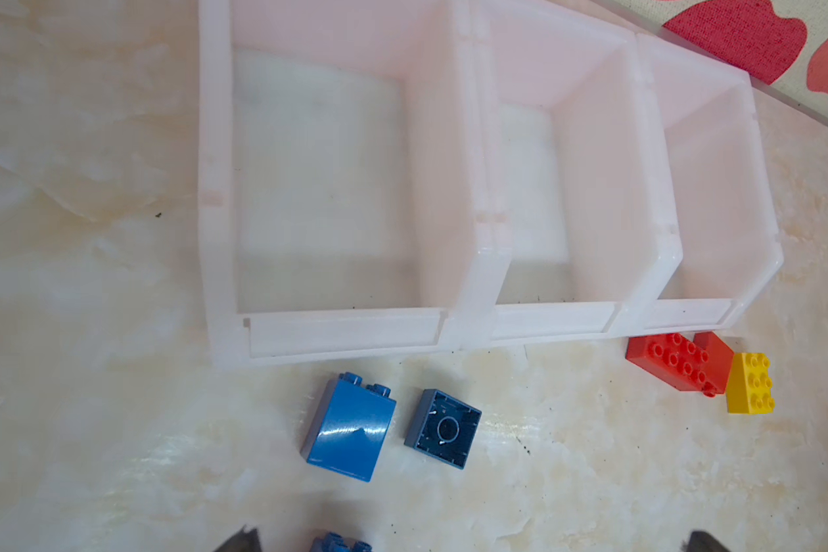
the blue brick at (447, 419) grip opening (m): 0.036
the blue block at (346, 433) width across (m): 0.034
the blue block at (346, 433) depth (from camera) (m): 0.209
which nearer the blue brick at (447, 419) or the yellow lego at (750, 384): blue brick
